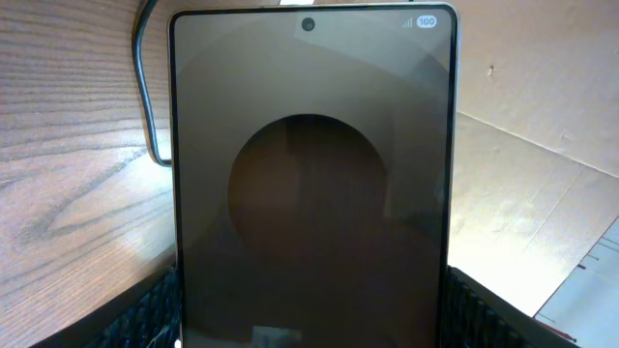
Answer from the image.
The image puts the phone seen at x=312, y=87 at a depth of 8.3 centimeters.
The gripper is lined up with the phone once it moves 0.1 centimeters right and 5.6 centimeters up.
